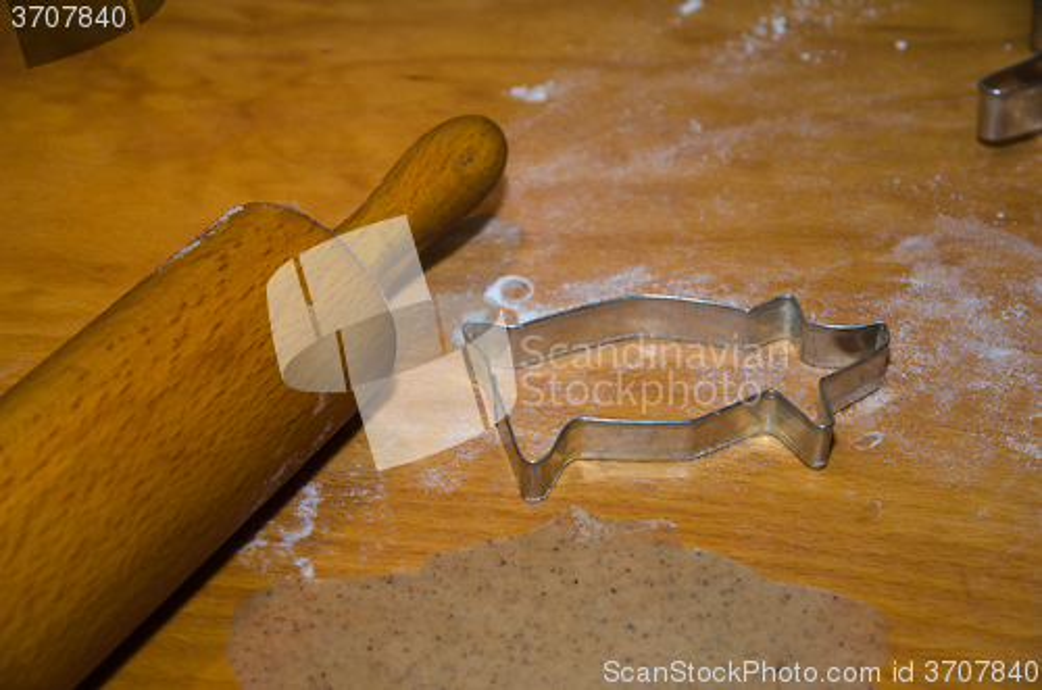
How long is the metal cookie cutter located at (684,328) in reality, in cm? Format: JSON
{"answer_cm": 8.6}
